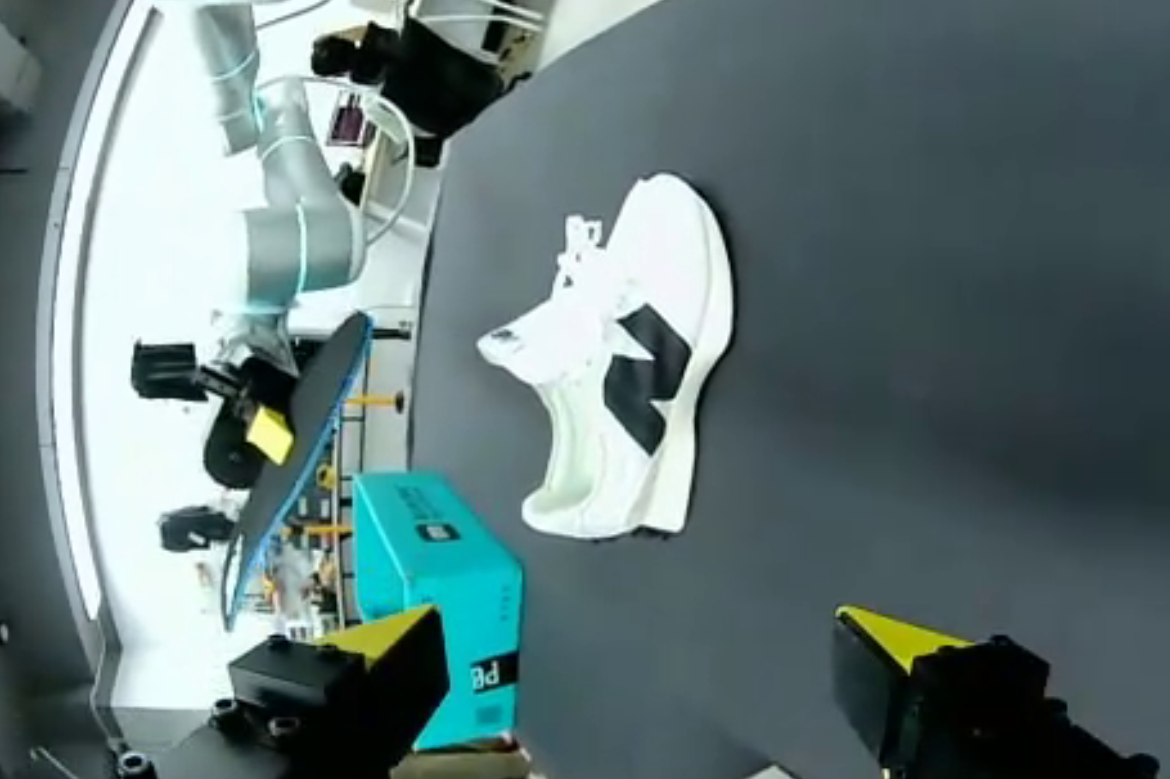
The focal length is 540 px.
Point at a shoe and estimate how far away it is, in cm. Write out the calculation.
Pixel: (626, 340)
Endpoints: (557, 533), (644, 181)
Size in pixels = √((644 - 557)² + (533 - 181)²) = 363 px
Real size ≈ 27.7 cm
Distance from the camera = focal length · real size / size in pixels = 540 · 27.7 / 363 = 41.2 cm
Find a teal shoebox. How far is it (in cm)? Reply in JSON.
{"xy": [425, 551], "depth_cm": 63.9}
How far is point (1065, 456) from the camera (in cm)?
21.2
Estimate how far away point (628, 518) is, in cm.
40.3
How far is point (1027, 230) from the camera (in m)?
0.227
